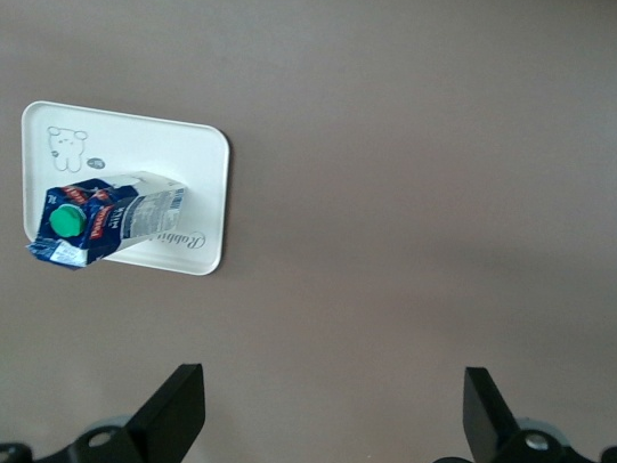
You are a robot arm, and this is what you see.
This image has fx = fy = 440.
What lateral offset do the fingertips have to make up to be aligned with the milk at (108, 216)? From here, 275 mm to the left.
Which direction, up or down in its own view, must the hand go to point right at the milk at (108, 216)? Up, in the camera frame.
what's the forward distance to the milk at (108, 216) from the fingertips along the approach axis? I'd say 334 mm.
